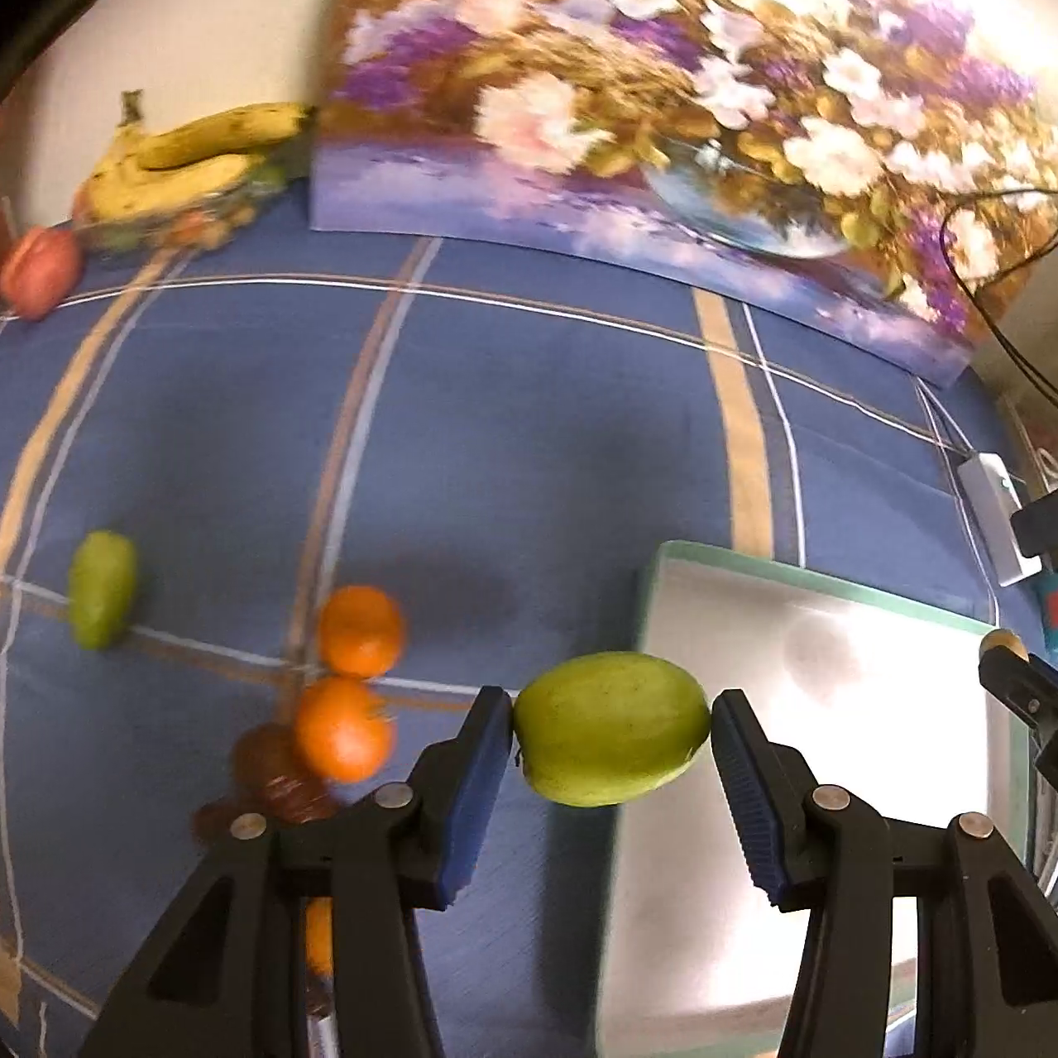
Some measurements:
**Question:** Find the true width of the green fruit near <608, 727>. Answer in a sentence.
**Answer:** The width of the green fruit near <608, 727> is 43 mm.

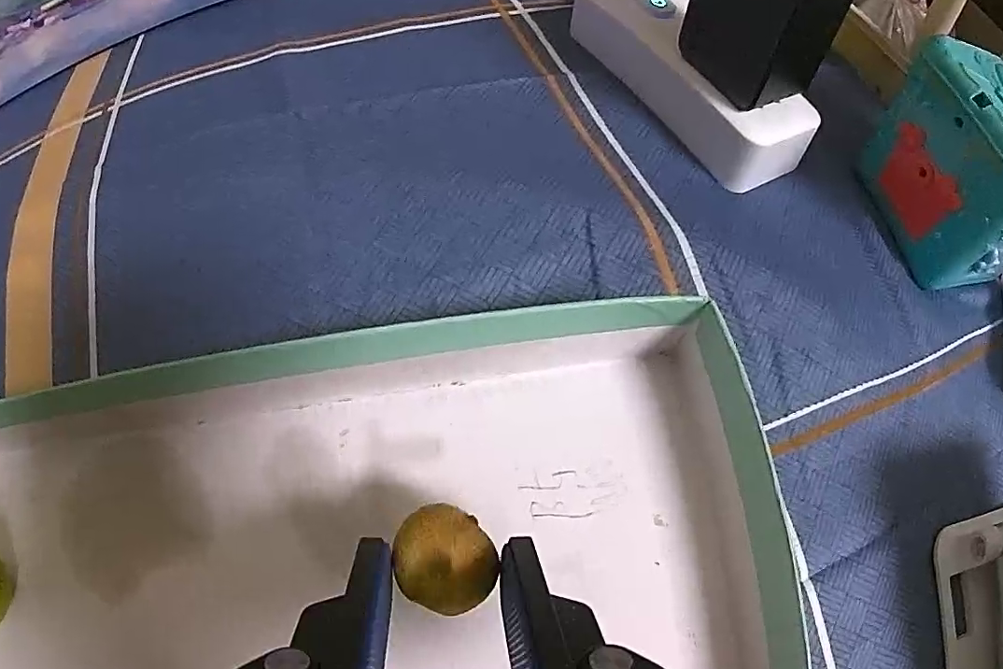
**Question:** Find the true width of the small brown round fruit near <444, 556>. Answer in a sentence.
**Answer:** The width of the small brown round fruit near <444, 556> is 23 mm.

